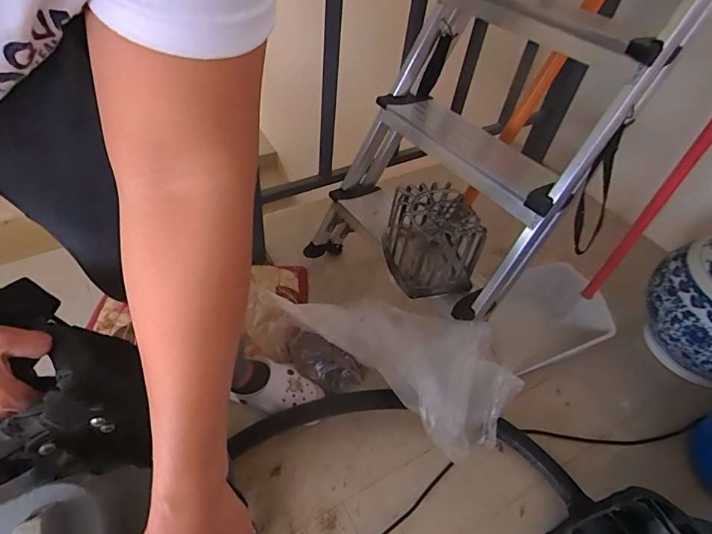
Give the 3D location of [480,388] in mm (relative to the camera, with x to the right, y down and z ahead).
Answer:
(196, 194, 688)

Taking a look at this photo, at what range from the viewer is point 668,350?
93.1 centimetres

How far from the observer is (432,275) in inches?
31.91

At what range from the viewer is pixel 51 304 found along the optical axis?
502mm

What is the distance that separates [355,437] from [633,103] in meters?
0.718

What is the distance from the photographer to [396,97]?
2.997 ft

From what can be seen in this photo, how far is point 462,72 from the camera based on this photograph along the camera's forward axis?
3.539 ft

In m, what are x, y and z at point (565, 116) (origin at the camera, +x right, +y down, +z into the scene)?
(0.635, -0.460, 1.344)

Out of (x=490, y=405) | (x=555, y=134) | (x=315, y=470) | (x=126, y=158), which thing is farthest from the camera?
(x=555, y=134)

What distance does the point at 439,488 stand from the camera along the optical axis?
0.794 metres

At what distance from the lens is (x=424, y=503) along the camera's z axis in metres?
0.779

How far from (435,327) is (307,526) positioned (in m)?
0.413

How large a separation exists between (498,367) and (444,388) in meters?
0.092

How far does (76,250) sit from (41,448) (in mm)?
249

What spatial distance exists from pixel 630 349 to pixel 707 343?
0.522 feet

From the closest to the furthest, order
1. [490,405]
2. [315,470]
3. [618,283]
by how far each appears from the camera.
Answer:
[490,405] → [315,470] → [618,283]

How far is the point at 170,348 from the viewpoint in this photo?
0.231 m

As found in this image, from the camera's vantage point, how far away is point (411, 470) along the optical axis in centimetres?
81.1

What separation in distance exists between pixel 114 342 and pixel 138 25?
37.0cm

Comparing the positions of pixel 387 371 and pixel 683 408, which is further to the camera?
pixel 683 408

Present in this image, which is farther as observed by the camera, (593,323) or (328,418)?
(593,323)

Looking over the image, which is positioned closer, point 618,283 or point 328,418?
point 328,418

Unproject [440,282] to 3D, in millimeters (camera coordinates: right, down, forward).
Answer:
(158, 29, 810)
